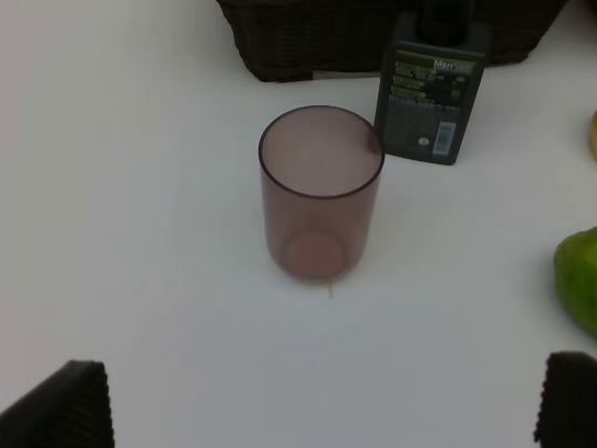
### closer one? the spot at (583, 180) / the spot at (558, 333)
the spot at (558, 333)

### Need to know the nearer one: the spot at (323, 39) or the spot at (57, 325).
the spot at (57, 325)

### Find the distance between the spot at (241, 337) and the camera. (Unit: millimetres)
396 millimeters

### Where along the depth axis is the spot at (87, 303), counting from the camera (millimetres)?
406 millimeters

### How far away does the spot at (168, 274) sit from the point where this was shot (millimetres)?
420 millimeters

